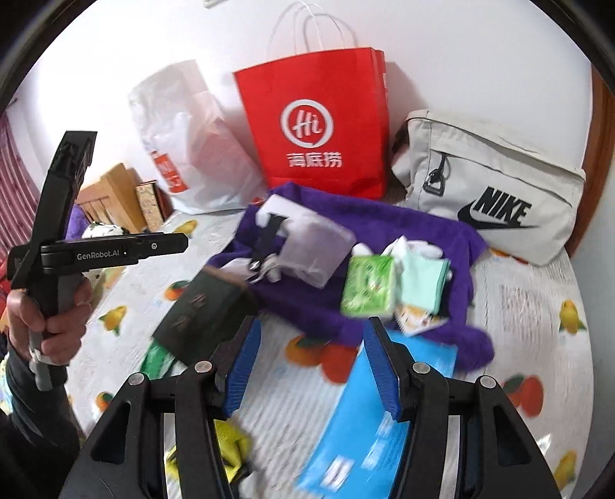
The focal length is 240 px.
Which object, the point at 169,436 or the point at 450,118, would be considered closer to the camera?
the point at 169,436

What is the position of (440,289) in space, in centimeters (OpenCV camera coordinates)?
(14.5, 3.2, 23.9)

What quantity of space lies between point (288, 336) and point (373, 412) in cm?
14.3

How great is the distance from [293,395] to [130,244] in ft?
0.681

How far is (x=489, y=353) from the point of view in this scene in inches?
7.60

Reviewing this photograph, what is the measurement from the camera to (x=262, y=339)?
0.885 feet

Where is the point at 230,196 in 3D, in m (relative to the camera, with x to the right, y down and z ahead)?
(-0.163, -0.127, 0.435)

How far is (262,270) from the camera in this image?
1.030ft

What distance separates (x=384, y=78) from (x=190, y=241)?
1.550ft

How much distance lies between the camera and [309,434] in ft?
0.619

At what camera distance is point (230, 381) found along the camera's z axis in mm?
71

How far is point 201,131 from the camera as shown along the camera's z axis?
341 millimetres

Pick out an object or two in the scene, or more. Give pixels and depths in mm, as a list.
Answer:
- fruit-print tablecloth [300,403]: 213 mm
- purple towel [388,226]: 355 mm
- flat blue plastic pack [369,414]: 148 mm

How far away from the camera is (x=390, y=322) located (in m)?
0.241

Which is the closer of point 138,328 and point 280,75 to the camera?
point 280,75

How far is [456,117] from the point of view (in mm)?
244

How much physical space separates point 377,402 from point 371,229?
26.3 centimetres

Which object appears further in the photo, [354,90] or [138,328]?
[138,328]
